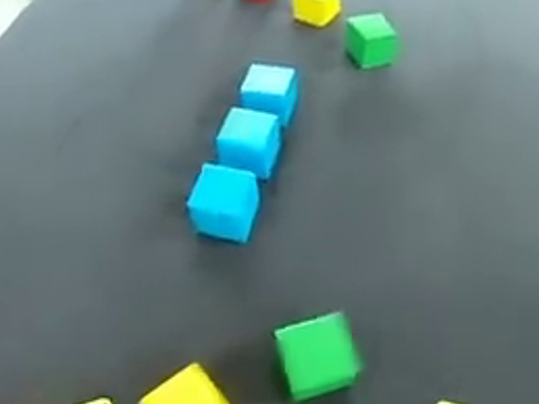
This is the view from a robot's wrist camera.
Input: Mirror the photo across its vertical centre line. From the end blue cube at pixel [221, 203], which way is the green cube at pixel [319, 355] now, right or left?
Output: left
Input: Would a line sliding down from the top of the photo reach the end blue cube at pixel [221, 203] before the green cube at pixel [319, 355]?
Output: yes
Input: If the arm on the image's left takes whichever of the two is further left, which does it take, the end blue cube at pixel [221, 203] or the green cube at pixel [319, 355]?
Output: the end blue cube
